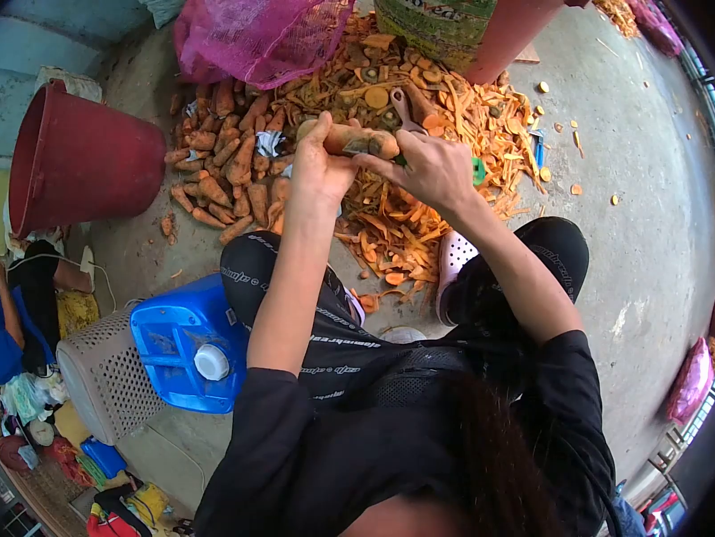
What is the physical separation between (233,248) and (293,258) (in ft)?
0.392

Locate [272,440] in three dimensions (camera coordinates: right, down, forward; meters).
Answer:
(-0.079, 0.168, 0.220)

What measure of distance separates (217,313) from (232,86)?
60.9 cm

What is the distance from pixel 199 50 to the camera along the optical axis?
454mm

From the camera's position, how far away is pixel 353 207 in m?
0.691

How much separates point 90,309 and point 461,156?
1496 mm

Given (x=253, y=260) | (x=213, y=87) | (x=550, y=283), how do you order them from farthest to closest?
1. (x=213, y=87)
2. (x=253, y=260)
3. (x=550, y=283)

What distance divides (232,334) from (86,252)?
1.062m

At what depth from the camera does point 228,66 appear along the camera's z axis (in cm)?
46.8

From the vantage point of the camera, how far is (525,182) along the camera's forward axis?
2.111ft

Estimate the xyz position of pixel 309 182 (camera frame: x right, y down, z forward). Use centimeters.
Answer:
(-4.7, -8.5, 26.1)

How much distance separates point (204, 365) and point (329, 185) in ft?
1.329

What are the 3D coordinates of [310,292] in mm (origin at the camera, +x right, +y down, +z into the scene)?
(-51, 26, 296)

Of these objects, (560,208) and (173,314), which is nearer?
(173,314)

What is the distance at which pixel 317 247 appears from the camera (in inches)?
10.95

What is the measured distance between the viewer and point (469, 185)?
0.276 m

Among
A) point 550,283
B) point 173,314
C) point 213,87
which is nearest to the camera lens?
point 550,283

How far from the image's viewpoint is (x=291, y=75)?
510mm

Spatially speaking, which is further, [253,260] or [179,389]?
[179,389]

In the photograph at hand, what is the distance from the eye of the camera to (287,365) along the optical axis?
0.299 meters

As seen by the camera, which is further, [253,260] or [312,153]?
[253,260]

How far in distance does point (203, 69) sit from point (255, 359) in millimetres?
784

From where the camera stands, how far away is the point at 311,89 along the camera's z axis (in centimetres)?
57.1
